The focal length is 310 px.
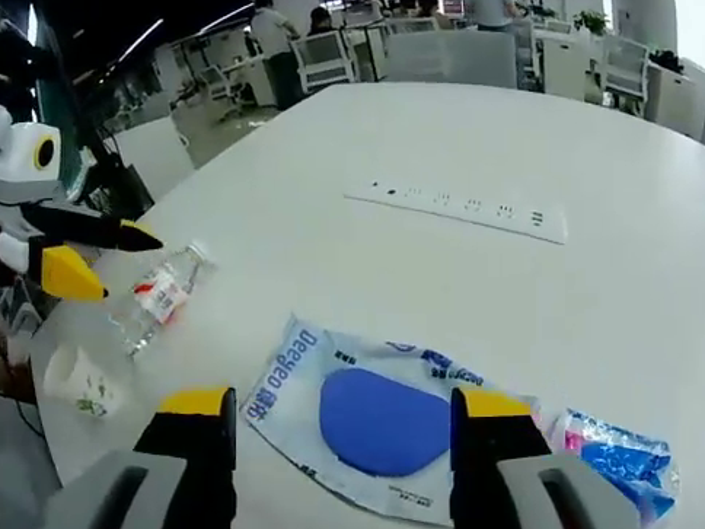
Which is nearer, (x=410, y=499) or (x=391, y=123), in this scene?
(x=410, y=499)

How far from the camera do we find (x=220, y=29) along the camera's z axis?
152.57 inches

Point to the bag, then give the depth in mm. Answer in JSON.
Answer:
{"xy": [386, 421], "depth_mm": 198}

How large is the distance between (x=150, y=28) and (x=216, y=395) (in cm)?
636.6

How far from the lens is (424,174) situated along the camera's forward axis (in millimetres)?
426

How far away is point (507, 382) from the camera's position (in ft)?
0.677

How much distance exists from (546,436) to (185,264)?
0.406 metres

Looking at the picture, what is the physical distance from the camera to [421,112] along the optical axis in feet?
1.986

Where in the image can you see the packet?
[619, 452]

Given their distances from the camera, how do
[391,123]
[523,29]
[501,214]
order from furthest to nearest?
1. [523,29]
2. [391,123]
3. [501,214]

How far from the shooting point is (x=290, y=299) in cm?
31.3

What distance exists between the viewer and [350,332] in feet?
0.892

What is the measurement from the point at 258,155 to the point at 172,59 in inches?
221.00

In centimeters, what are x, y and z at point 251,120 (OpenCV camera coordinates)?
(-129.6, -186.7, 352.0)

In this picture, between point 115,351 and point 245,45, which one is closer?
point 115,351

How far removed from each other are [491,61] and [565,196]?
2.231 ft

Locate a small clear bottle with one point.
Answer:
(159, 292)

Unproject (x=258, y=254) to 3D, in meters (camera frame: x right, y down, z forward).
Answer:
(-0.118, -0.013, 0.376)

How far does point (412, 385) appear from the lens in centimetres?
21.8

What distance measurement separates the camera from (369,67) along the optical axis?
306.6cm

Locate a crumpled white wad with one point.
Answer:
(80,379)
